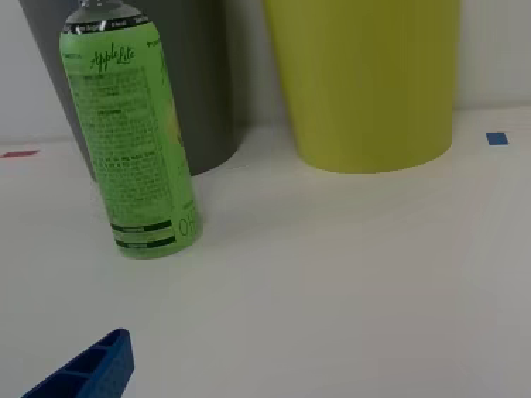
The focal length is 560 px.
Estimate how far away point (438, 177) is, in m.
0.487
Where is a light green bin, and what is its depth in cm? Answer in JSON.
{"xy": [365, 30], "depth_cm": 45.0}
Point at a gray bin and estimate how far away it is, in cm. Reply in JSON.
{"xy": [185, 52], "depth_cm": 49.9}
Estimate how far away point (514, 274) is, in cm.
33.9
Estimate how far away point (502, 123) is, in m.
0.598
